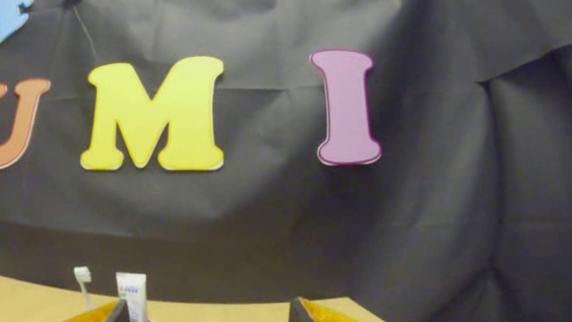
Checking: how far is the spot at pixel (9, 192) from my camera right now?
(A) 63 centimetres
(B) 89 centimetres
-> (A)
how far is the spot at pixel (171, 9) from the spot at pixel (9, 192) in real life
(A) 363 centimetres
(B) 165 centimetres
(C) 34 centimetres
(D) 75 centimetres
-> (D)
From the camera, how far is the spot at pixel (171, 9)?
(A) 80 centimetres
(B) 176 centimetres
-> (A)
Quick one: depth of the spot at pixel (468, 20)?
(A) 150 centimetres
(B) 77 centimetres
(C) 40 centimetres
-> (B)
